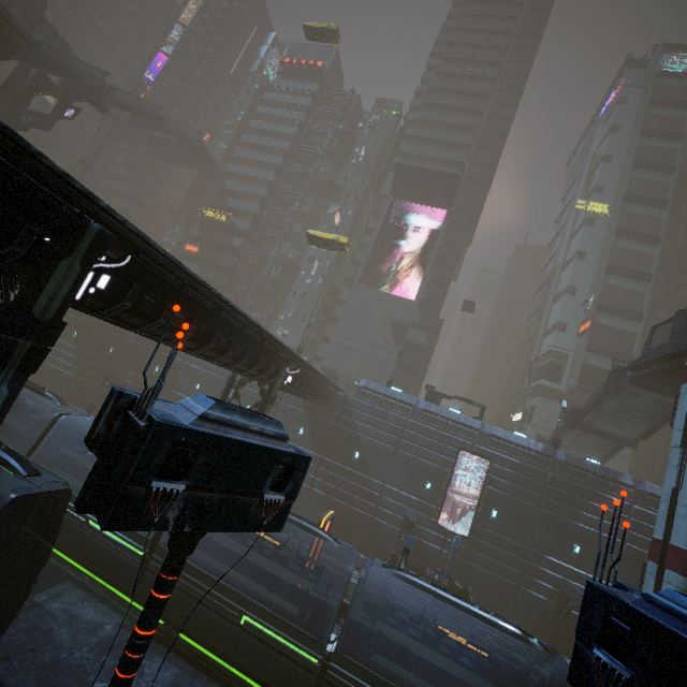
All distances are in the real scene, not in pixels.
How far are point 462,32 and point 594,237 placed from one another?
37514mm

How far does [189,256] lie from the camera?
52.6 meters

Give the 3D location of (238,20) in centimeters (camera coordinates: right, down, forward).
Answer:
(-2106, -6491, 6912)

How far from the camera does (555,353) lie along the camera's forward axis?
4931 cm

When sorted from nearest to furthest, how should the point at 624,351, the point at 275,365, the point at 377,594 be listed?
the point at 275,365
the point at 377,594
the point at 624,351

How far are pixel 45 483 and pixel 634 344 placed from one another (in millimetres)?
59942

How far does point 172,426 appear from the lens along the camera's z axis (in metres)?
3.96

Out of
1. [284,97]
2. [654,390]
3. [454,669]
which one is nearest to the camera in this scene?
[454,669]

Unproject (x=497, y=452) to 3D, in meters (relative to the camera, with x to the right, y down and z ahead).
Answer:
(13.19, 9.33, 29.41)

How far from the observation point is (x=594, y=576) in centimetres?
468

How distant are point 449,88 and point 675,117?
35297 mm

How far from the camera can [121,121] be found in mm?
55500

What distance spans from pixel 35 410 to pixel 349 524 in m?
23.9

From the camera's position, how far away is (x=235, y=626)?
526 inches

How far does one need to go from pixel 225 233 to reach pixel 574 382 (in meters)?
53.5

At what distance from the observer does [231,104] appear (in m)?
74.4

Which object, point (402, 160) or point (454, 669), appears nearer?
point (454, 669)

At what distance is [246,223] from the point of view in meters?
52.0

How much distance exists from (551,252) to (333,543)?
253 ft

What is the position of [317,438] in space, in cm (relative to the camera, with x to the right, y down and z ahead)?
(-246, 890, 3219)

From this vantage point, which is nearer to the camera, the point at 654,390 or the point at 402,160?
the point at 654,390

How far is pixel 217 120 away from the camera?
72188 mm

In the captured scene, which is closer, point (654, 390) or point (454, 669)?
point (454, 669)
